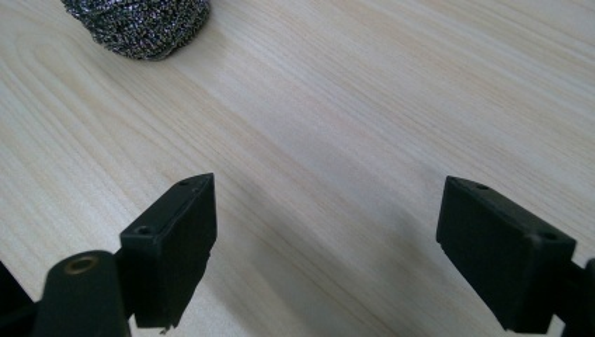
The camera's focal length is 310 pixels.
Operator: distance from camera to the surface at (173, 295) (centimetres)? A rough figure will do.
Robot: Somewhere near 7 cm.
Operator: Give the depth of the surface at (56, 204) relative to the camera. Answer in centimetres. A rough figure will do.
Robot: Maybe 13 cm.
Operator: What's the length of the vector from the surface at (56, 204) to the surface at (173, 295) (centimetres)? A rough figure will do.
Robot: 10 cm or so.
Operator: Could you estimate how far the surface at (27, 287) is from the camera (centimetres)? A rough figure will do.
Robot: It's about 12 cm away.
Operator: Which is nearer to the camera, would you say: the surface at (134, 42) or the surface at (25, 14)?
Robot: I'd say the surface at (134, 42).
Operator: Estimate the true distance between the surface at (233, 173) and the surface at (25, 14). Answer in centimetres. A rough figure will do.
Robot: Straight line: 15 cm.
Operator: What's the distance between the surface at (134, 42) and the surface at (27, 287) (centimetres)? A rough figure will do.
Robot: Roughly 11 cm.
